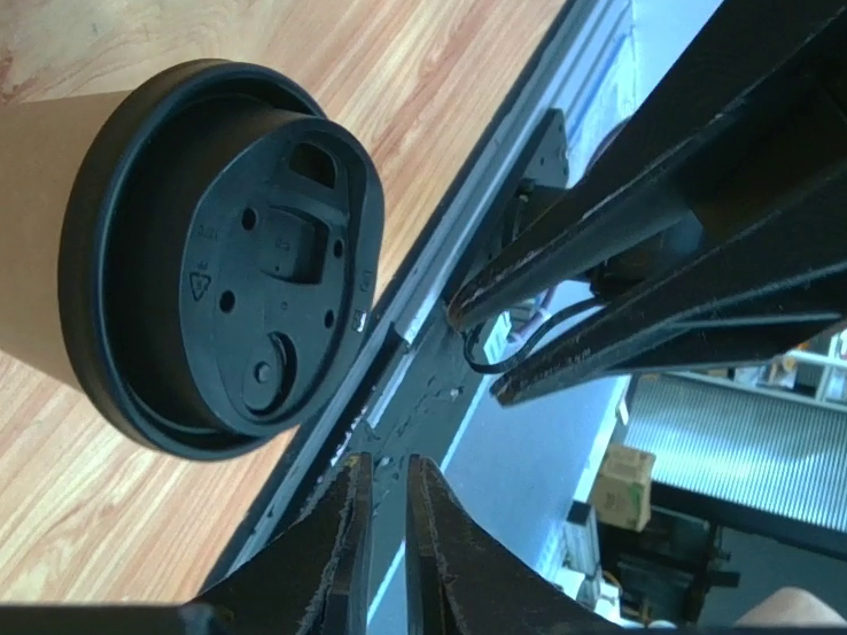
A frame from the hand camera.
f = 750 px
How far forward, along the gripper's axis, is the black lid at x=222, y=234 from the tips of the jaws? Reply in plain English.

In the gripper's forward direction, the gap from the tips to the black lid at x=222, y=234 measures 3.1 cm.

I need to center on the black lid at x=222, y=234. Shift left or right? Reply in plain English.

The black lid at x=222, y=234 is positioned to the gripper's left.

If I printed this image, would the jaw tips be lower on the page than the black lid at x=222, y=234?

Yes.

